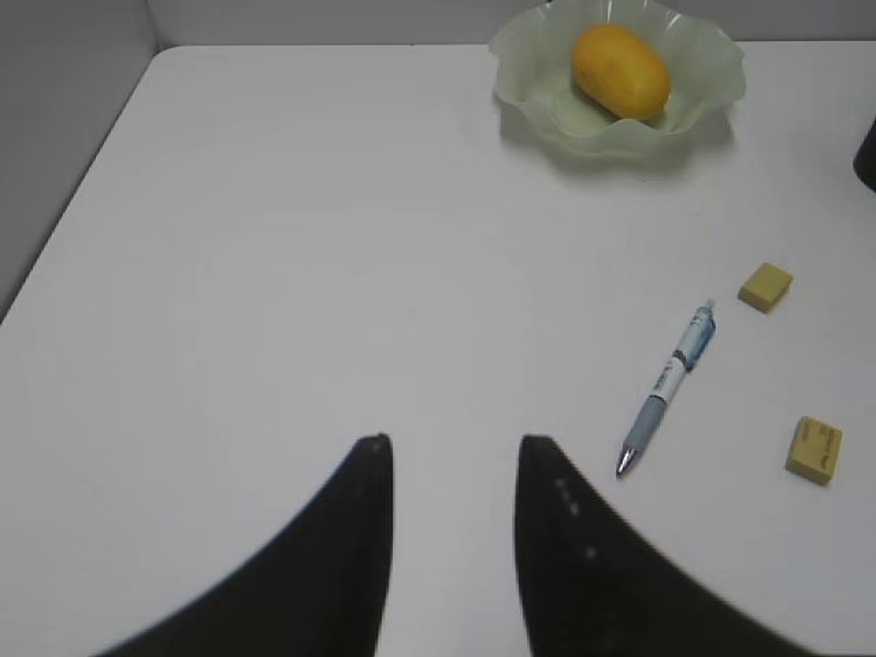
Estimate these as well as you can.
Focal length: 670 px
- A caption banner slides in from one edge of the photo. From which edge, bottom or top, must it come to cover the pen at x=701, y=329 before the eraser at x=813, y=452?
= top
- Swiping the pen at x=701, y=329 toward the gripper: left or right, from the camera's view?
= left
- Which direction, left or right, would the pen at x=701, y=329 travel in this view if relocated to the gripper's other side?
= left
- Is the eraser at x=813, y=452 closer to the image's left edge than to its right edge?
= no
